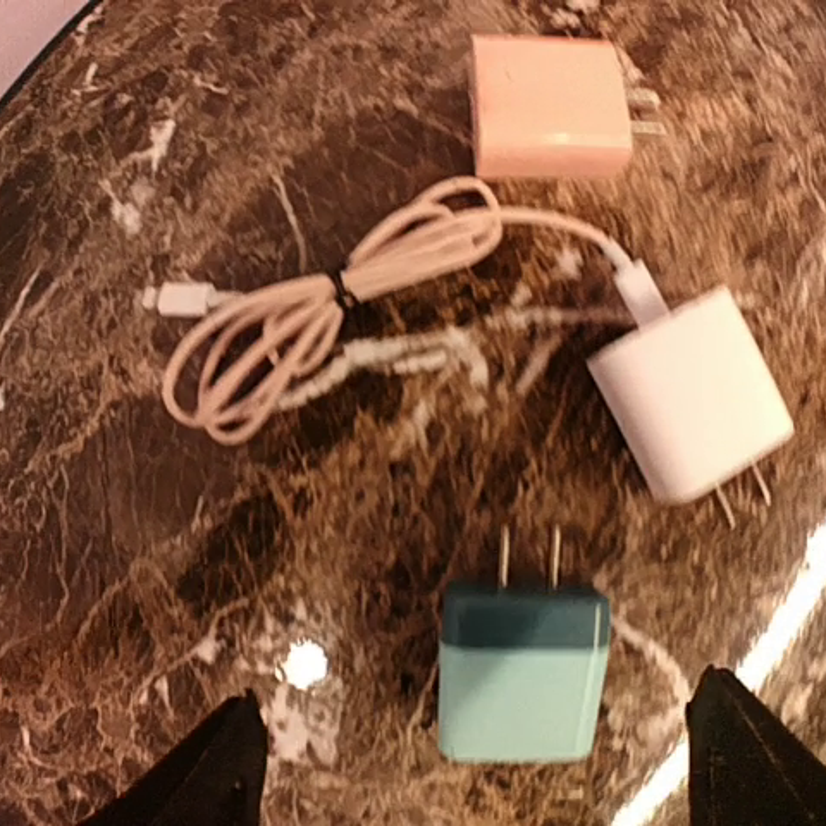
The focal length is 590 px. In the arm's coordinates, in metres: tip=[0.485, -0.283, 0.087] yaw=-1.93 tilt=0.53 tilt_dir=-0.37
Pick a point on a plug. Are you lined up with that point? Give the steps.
Plug: at (522, 649)
Spot straight below the gripper: (454, 662)
Gap right in the picture ≈ 0.016 m
Gap up in the picture ≈ 0.003 m
Picture right, in the arm's axes = (cos(yaw), sin(yaw)) = (cos(-1.93), sin(-1.93)) = (-0.352, -0.936)
Picture up, in the arm's axes = (-sin(yaw), cos(yaw)) = (0.936, -0.352)
Move = gap right * picture right + gap up * picture up = 0.016 * (-0.352, -0.936) + 0.003 * (0.936, -0.352) = (-0.003, -0.016) m
New position = tip + move = (0.485, -0.283) + (-0.003, -0.016) = (0.482, -0.299) m
Length of the move = sqrt((-0.003)^2 + (-0.016)^2) = 0.016 m
Lined up (within 0.02 m)? 0.016 < 0.02, so yes
